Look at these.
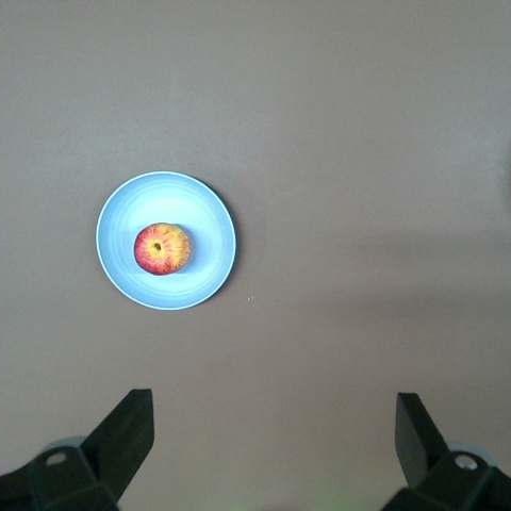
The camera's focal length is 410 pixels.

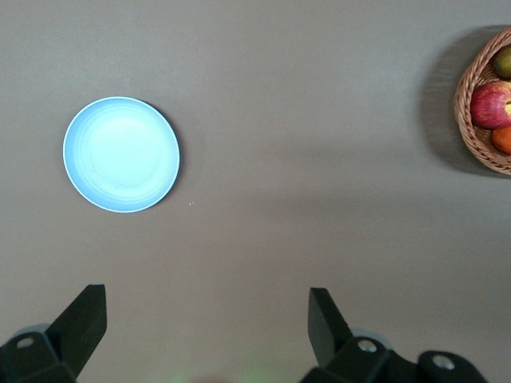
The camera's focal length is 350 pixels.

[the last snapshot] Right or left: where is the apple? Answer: right
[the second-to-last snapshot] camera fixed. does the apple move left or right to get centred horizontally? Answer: right
